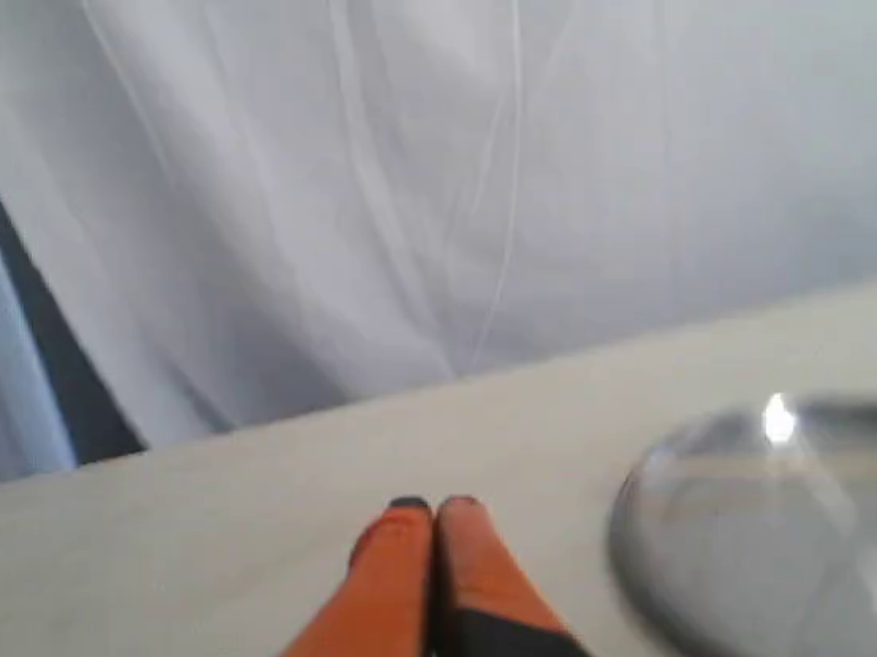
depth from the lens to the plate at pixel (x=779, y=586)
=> ~0.404 m.
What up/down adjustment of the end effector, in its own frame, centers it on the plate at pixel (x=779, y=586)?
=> 0.186 m down.
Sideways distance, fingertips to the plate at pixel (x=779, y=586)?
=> 0.178 m right.
